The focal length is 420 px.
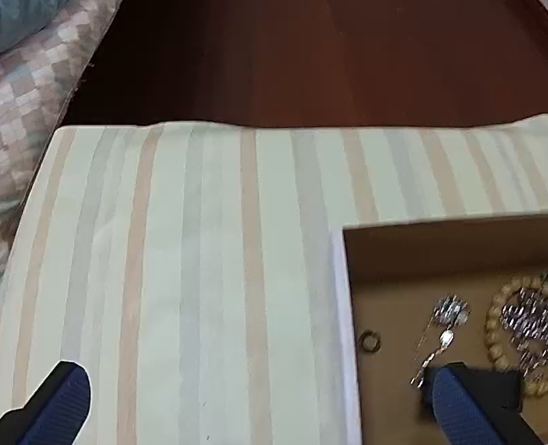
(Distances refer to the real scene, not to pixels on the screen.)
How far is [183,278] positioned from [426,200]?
0.584ft

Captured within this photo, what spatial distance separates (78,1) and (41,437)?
2.043 ft

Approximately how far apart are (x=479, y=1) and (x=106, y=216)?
4.797 ft

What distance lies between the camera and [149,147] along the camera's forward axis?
1.093 ft

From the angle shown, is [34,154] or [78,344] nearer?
[78,344]

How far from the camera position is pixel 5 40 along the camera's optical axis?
0.383m

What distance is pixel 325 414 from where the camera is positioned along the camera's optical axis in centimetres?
22.0

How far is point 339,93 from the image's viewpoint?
972 millimetres

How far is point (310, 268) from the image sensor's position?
26.8 centimetres

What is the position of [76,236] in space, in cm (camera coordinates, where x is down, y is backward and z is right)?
(1.0, -29.3, -15.0)

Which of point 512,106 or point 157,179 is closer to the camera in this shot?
point 157,179

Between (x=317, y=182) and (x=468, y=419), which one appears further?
(x=317, y=182)

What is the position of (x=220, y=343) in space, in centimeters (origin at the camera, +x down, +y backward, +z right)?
(7.4, -24.7, -3.3)

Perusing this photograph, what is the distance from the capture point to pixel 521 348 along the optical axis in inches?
8.80

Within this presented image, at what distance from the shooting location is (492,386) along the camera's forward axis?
0.171 m

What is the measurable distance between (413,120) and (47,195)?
0.820 m

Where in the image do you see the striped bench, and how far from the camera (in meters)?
(188, 298), 0.262 meters

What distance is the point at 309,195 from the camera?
0.969 feet
